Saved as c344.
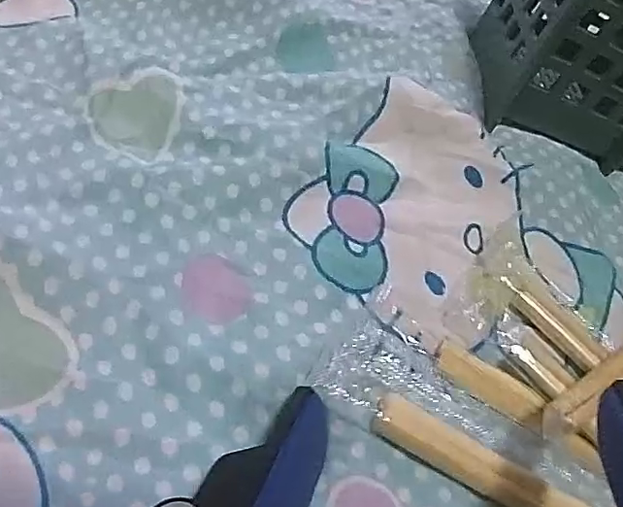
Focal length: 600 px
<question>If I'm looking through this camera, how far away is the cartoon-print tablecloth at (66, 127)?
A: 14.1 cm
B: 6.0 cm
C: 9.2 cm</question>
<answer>A</answer>
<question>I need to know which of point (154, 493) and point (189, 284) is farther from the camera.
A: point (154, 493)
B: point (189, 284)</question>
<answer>B</answer>
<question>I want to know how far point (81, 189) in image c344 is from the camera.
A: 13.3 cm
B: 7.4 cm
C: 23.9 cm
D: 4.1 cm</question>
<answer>A</answer>
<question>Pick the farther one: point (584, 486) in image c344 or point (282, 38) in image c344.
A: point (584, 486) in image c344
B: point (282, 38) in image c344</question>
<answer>B</answer>
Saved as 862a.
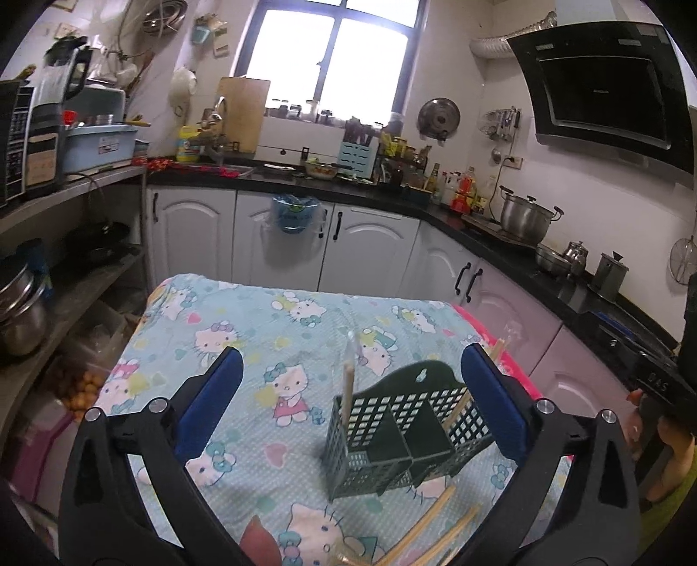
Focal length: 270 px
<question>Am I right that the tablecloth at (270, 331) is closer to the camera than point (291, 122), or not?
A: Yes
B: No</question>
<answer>A</answer>
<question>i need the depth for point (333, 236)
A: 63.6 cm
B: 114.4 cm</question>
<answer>B</answer>
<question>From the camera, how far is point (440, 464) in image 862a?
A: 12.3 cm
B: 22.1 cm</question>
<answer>B</answer>
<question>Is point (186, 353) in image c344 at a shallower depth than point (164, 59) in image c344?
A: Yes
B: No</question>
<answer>A</answer>
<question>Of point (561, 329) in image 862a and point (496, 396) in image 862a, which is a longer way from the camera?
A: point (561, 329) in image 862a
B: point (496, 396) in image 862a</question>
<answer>A</answer>
